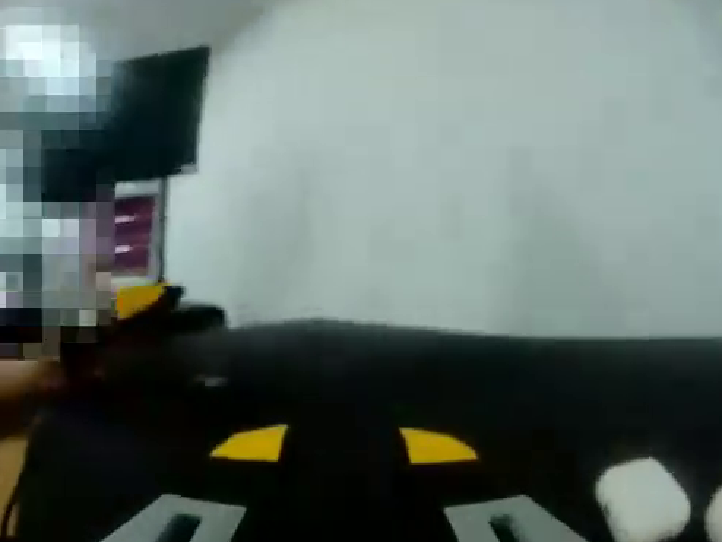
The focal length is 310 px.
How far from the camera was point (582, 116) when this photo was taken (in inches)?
17.11

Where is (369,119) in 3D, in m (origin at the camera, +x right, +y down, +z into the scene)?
(0.026, -0.424, 0.790)

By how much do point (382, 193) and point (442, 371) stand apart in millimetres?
532

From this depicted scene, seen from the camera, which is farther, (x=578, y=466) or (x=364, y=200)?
(x=364, y=200)

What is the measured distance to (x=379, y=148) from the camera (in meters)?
0.78

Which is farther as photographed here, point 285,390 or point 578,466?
point 285,390

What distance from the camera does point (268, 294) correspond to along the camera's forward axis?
3.684 ft

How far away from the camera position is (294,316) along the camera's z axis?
3.373 feet

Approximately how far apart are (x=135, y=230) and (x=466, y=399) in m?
0.79

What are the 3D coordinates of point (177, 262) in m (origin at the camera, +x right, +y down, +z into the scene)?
(-1.220, -0.073, 1.810)

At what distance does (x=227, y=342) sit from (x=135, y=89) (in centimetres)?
69.8

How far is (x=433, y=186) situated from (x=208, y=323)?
113.0 cm

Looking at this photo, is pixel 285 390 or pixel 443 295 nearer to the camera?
pixel 285 390

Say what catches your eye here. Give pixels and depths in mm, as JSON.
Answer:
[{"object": "lit pinkish screen", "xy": [133, 235], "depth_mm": 617}, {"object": "black table", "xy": [535, 390], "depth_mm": 260}, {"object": "dark monitor", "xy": [154, 111], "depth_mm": 564}, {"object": "plain white wall", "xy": [490, 140], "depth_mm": 581}]

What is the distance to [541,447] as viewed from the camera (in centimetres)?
15.6

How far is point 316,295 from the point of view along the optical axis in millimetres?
954

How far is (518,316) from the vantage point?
565 mm

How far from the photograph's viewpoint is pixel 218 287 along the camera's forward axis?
4.559 feet
